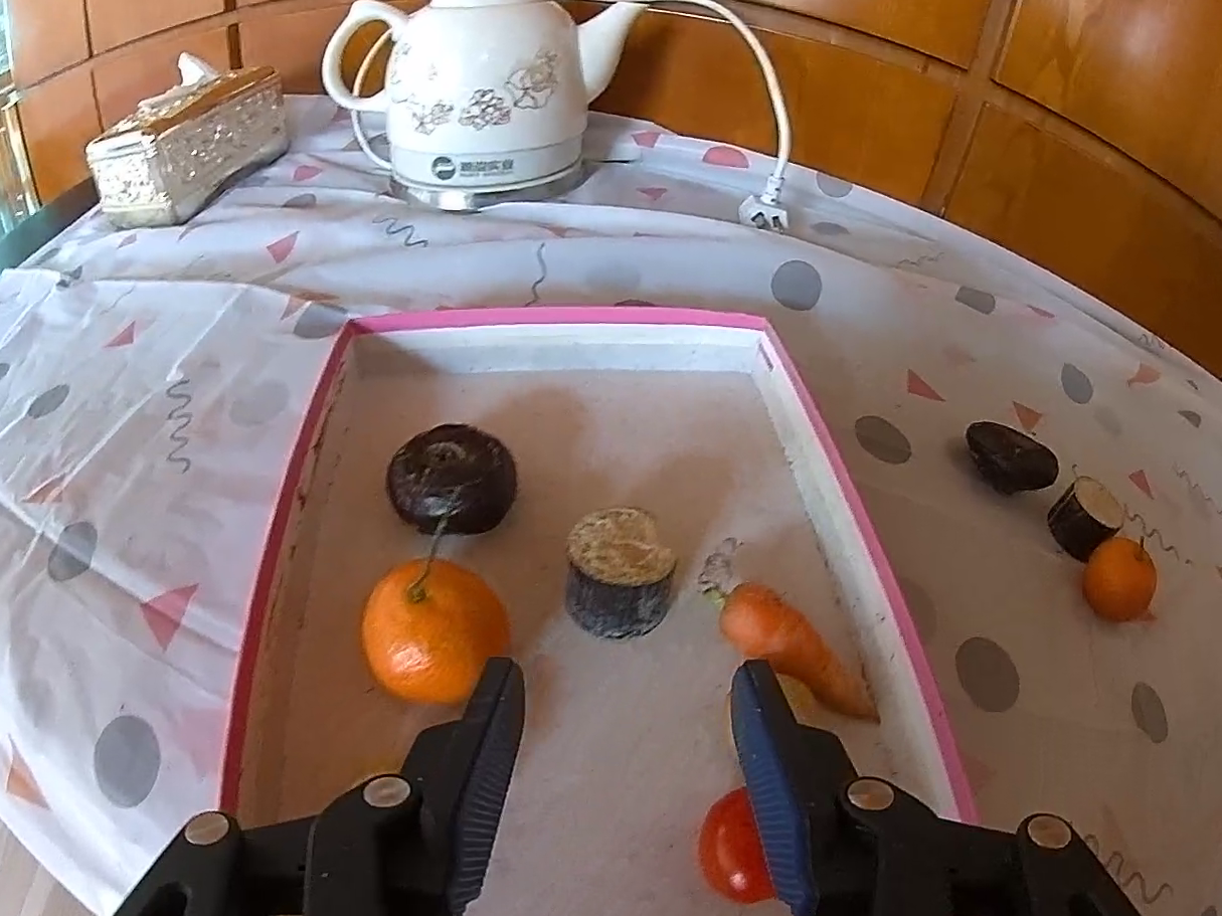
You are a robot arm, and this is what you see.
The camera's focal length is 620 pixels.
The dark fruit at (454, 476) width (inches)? 1.7 in.
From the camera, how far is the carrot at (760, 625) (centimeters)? 17.7 cm.
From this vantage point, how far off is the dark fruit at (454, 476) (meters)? 0.193 m.
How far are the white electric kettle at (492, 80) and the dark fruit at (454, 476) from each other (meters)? 0.293 m.
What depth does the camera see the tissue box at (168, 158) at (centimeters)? 33.3 cm.
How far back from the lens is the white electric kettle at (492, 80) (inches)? 12.5 in.
